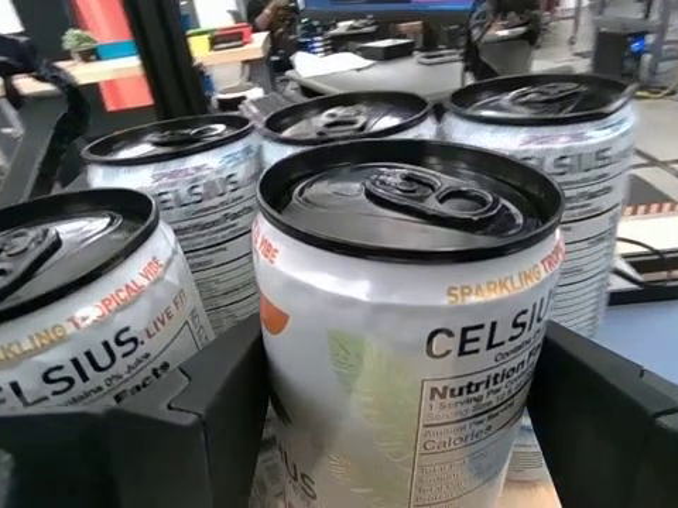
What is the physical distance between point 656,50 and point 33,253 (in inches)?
213.62

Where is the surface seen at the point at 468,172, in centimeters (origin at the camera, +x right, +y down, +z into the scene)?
(2.6, -1.6, 9.2)

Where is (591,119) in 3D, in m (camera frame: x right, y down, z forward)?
(0.065, -0.035, 0.115)

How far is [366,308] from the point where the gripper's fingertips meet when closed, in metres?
0.043

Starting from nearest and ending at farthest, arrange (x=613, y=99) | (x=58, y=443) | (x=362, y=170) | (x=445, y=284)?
(x=58, y=443) < (x=445, y=284) < (x=362, y=170) < (x=613, y=99)

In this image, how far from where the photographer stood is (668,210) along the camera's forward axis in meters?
2.329

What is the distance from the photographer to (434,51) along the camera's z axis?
3.938 feet

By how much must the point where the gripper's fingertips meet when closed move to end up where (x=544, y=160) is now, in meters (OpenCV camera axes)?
(0.038, -0.043, 0.006)

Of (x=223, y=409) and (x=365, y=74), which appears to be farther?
(x=365, y=74)

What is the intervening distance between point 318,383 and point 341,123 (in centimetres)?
8.8

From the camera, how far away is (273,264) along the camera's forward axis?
2.93 inches

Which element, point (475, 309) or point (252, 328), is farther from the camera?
point (252, 328)

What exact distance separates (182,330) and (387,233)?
0.053m

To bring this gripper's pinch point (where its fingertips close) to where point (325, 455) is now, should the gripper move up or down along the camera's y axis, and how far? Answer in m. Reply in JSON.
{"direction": "down", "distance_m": 0.020}

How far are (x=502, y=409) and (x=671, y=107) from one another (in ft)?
15.206

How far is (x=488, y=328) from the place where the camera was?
69mm

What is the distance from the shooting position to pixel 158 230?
9.8 cm

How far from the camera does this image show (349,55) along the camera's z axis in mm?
1291

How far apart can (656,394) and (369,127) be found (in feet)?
0.328

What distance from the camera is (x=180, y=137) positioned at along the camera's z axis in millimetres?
145

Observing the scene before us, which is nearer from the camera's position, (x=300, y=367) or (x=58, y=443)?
(x=58, y=443)

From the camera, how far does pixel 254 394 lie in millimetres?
87

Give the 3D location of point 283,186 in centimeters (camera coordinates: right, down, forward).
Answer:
(-1.0, -1.3, 8.6)

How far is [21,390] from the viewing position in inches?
3.02

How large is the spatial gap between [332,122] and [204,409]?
102mm

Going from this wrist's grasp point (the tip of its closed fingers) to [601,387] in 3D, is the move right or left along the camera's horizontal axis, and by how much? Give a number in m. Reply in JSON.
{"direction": "right", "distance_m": 0.027}

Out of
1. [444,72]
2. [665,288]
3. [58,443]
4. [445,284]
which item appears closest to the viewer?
[58,443]
